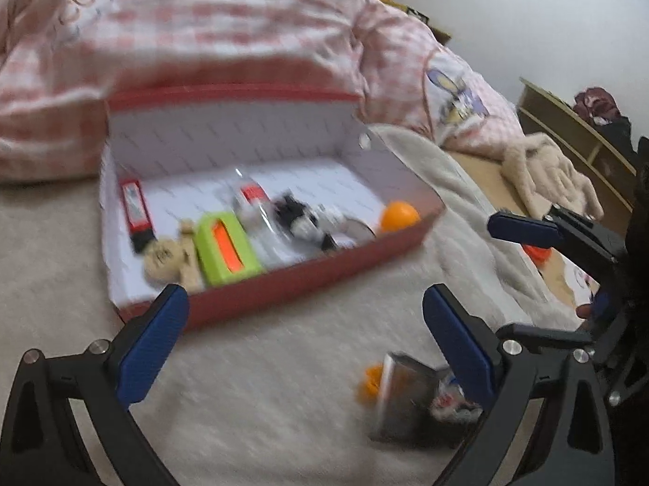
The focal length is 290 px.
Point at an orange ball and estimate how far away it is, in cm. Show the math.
Location: (399, 215)
Edge pixels: (379, 222), (416, 209)
Size in pixels = sqrt((416 - 379)**2 + (222 - 209)**2) = 39 px
Real size ~ 3.7 cm
Distance = focal length * real size / size in pixels = 290 * 3.7 / 39 = 27.5 cm
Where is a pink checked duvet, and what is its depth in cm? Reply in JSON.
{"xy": [205, 31], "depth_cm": 22.2}
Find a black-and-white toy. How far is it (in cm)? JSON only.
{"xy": [307, 221], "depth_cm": 22.7}
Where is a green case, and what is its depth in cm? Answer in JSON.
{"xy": [224, 245], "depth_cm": 19.9}
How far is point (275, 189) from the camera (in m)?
0.290
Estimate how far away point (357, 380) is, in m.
0.158
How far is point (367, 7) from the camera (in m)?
0.443
